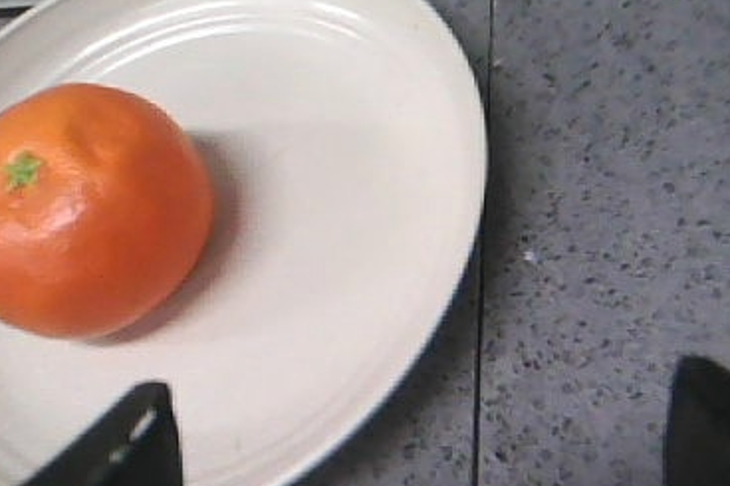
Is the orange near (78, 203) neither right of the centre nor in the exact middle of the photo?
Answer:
Yes.
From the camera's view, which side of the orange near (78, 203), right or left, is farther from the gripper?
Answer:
Left.
